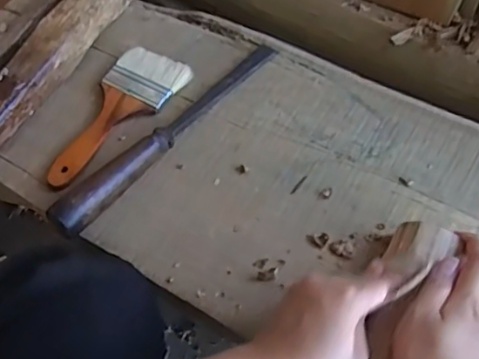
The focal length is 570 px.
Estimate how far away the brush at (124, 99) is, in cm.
57.3
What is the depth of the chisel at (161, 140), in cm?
55.4
